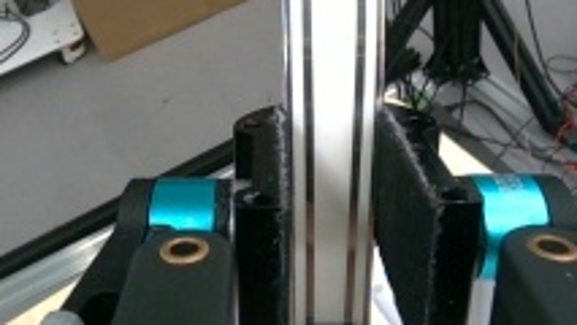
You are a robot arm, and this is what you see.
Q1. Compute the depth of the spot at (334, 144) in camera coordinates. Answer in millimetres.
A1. around 92 millimetres

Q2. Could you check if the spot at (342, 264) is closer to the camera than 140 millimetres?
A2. yes

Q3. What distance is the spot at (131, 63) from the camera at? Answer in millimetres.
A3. around 1762 millimetres

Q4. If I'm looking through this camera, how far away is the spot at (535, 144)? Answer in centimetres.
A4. around 125.1 centimetres

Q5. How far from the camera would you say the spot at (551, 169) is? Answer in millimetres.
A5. around 1201 millimetres

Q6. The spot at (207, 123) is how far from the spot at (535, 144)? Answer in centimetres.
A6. around 78.0 centimetres

